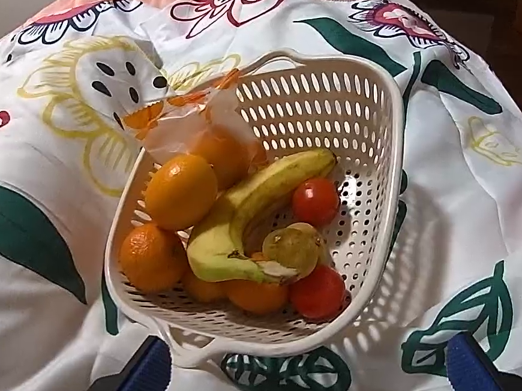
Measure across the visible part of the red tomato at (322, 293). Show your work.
Real size ≈ 3.0 cm
Opposite edges: (298, 311), (342, 279)
Apparent size = sqrt((342 - 298)^2 + (311 - 279)^2) = 54 px
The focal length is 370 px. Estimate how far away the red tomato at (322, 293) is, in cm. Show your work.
Depth = focal length * real size / apparent size = 370 * 3.0 / 54 = 20.6 cm
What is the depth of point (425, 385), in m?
0.16
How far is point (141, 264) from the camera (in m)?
0.19
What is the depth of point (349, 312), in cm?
13.6
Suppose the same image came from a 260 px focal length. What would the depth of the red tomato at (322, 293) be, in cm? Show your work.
Depth = focal length * real size / apparent size = 260 * 3.0 / 54 = 14.4 cm
